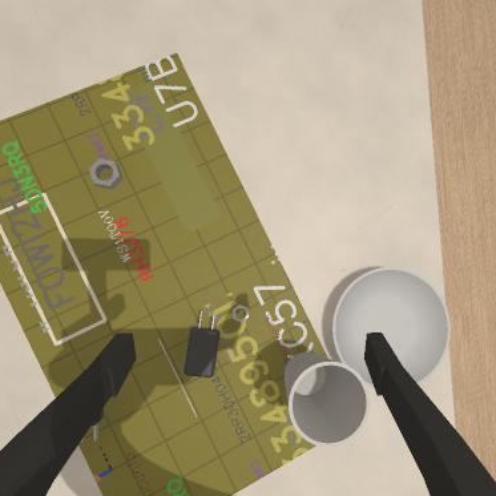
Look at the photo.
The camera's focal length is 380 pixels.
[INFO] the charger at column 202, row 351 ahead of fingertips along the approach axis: 163 millimeters
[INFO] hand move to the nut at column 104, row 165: 159 millimeters left, 48 millimeters up, 243 millimeters forward
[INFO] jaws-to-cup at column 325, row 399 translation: 59 millimeters right, 163 millimeters down, 144 millimeters forward
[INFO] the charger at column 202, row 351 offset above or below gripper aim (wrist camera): 119 millimeters down
